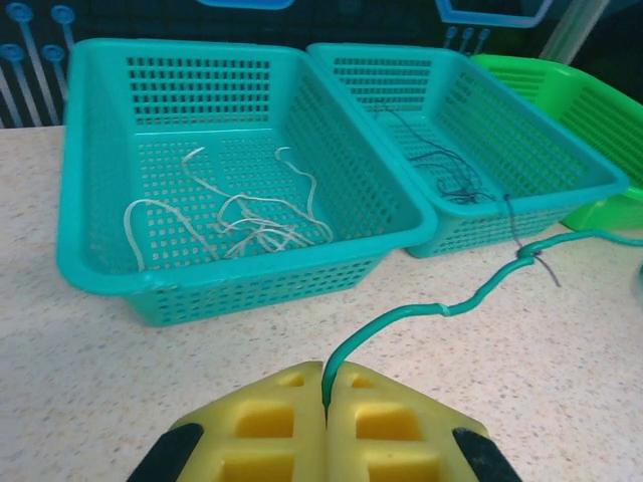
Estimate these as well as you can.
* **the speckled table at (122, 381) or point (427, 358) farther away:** point (427, 358)
